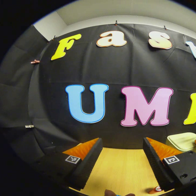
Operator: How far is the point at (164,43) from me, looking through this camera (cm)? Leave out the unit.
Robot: 39.5
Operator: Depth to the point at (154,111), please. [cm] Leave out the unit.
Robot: 45.8
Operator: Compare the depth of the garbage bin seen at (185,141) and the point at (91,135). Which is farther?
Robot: point at (91,135)
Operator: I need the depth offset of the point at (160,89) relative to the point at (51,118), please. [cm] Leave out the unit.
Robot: -28.6
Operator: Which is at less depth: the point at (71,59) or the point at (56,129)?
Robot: point at (71,59)
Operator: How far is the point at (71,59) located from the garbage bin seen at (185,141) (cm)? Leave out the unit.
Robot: 92.6
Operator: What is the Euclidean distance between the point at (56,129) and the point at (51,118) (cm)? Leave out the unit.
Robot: 11.8
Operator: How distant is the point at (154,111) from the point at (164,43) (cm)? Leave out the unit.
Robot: 61.8
